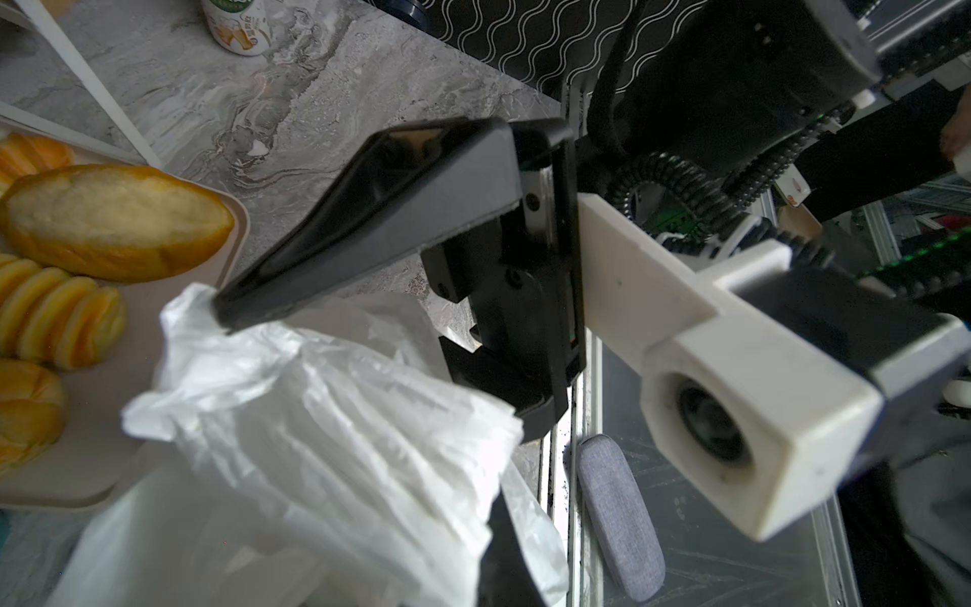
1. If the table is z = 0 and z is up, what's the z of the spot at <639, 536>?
3.5 centimeters
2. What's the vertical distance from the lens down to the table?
39.0 centimeters
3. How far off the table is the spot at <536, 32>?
5.1 centimeters
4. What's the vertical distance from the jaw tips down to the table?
29.1 centimeters
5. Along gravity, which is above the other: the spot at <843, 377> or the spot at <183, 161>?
The spot at <843, 377>
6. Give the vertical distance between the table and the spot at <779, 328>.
35.4 centimeters
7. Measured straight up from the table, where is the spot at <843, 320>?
36.0 centimeters
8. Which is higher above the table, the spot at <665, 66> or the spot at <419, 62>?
The spot at <665, 66>
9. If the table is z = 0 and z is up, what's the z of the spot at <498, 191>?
32.2 centimeters
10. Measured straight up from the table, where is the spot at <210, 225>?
3.3 centimeters
